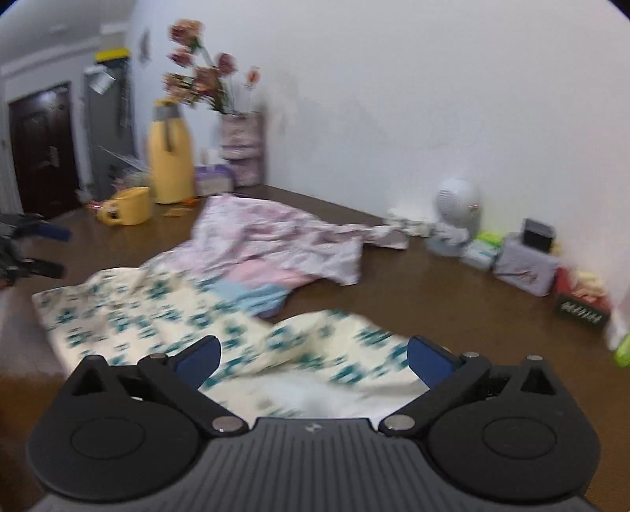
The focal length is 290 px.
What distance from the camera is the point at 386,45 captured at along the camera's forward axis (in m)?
0.47

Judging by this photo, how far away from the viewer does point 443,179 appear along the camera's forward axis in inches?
20.20

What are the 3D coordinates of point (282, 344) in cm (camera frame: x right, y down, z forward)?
(-3.0, 6.9, 25.6)

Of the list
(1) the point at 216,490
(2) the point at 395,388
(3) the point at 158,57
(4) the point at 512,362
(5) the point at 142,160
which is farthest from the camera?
(5) the point at 142,160

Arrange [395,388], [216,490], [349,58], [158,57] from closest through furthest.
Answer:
1. [216,490]
2. [395,388]
3. [349,58]
4. [158,57]

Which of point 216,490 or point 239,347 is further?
point 239,347

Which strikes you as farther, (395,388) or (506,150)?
(506,150)

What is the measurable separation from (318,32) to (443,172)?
18.88 inches

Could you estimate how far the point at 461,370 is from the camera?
0.248ft

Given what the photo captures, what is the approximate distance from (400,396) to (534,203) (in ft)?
1.36

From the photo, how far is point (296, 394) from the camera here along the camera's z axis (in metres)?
0.24

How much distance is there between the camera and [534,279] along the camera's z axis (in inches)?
14.37

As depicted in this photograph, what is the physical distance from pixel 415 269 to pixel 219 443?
0.43 metres

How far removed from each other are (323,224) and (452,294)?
238 millimetres

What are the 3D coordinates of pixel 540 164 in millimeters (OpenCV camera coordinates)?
(371, -170, 357)

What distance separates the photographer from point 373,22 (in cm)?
46.1

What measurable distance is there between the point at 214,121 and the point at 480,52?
3.395 feet

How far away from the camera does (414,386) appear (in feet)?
0.66

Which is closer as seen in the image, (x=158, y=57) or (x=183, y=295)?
(x=183, y=295)

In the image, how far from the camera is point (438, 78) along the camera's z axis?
43.2 centimetres

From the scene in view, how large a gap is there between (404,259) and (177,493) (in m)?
0.47

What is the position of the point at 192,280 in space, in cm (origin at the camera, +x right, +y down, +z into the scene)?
(-17.0, 1.8, 38.2)

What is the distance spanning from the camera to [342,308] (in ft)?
1.18
